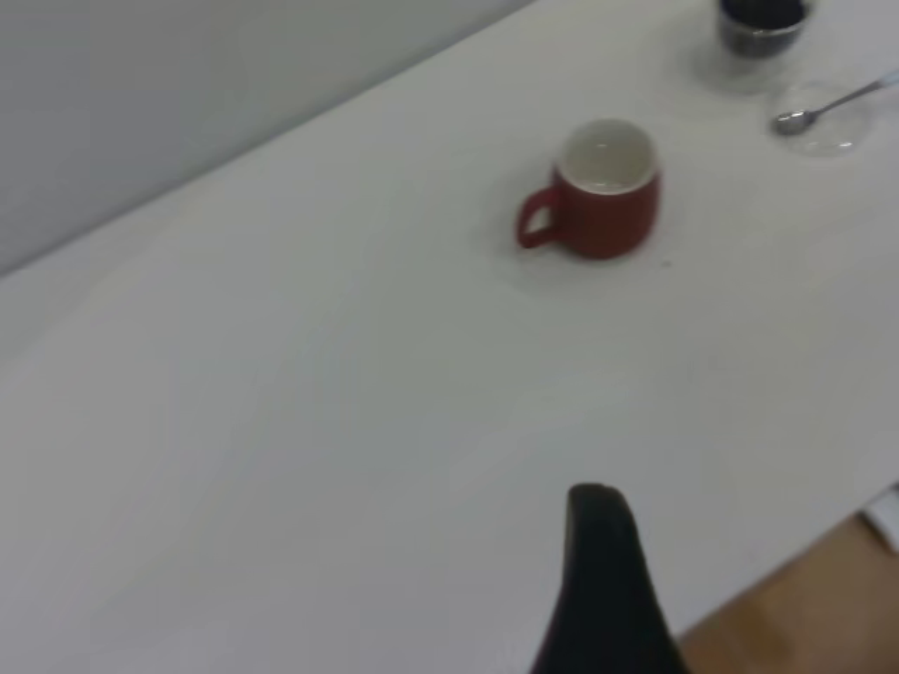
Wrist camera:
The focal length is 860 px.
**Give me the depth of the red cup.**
0.649 m

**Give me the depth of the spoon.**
0.771 m

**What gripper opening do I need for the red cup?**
0.086 m

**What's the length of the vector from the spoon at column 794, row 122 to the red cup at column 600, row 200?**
0.244 m

